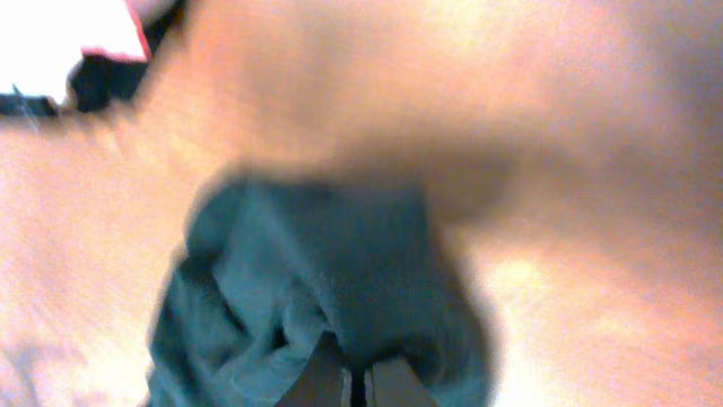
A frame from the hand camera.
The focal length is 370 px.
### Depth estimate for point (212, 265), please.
Roughly 27.4 centimeters.

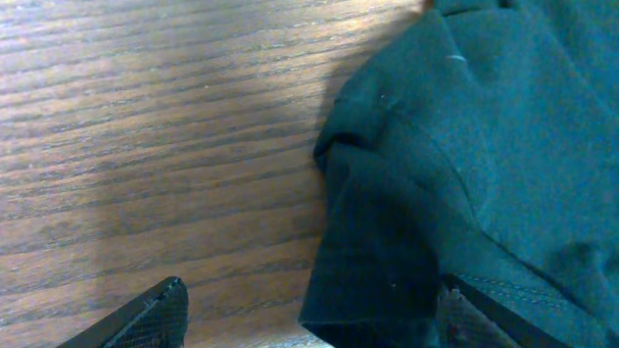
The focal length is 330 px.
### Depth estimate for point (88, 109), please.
Roughly 11.8 centimeters.

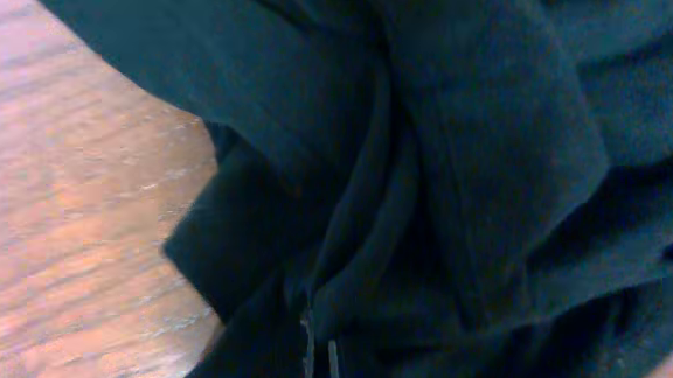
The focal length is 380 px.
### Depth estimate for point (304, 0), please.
Roughly 11.5 centimeters.

